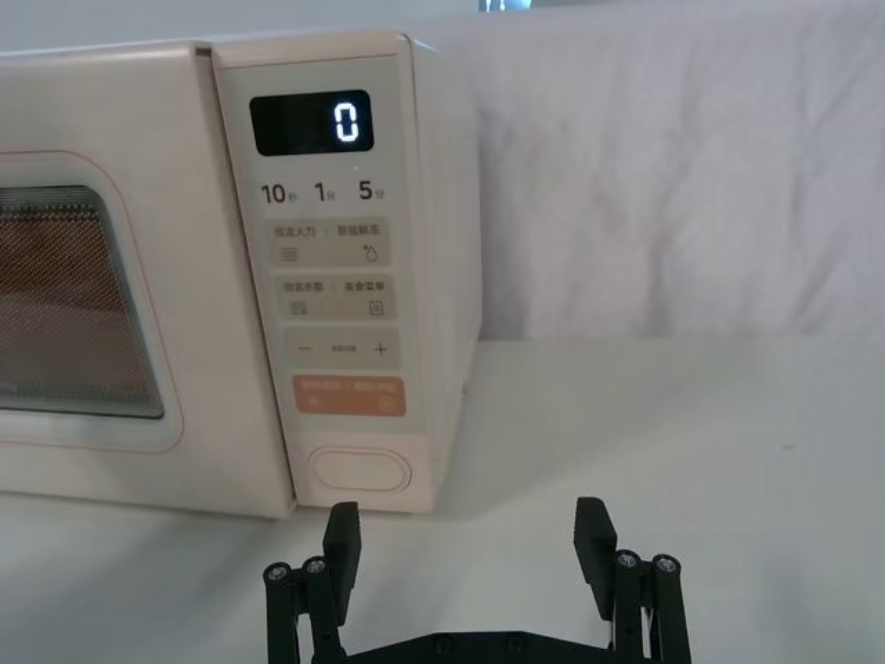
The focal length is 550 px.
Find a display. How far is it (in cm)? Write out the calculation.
Location: (314, 123)
Edge pixels: (253, 127), (371, 120)
Span in pixels = sqrt((371 - 253)^2 + (127 - 120)^2) = 118 px
Real span ≈ 5.1 cm
Distance = focal length * real span / span in pixels = 550 * 5.1 / 118 = 23.8 cm
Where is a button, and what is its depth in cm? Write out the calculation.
Location: (349, 469)
Edge pixels: (311, 467), (409, 472)
Span in pixels = sqrt((409 - 311)^2 + (472 - 467)^2) = 98 px
Real span ≈ 5.4 cm
Distance = focal length * real span / span in pixels = 550 * 5.4 / 98 = 30.3 cm
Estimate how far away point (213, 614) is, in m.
0.261
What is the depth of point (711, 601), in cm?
25.6
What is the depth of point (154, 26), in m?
0.634
